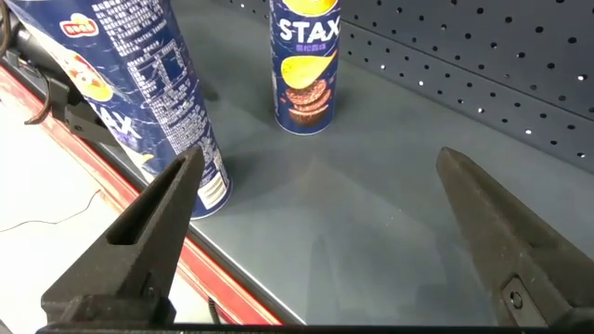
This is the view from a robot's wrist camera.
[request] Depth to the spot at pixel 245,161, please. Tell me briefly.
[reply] Maybe 0.310 m.
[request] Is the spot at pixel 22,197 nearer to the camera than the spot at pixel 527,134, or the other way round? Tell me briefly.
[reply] The spot at pixel 527,134.
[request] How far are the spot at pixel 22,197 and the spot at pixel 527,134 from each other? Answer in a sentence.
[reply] The distance is about 1.684 m.
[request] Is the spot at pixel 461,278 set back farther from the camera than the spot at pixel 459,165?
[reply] Yes.
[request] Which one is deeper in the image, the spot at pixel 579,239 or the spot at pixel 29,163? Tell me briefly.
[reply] Farther: the spot at pixel 29,163
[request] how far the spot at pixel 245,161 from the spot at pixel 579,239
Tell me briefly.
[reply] ~0.307 m
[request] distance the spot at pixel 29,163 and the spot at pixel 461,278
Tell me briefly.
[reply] About 1.719 m apart.
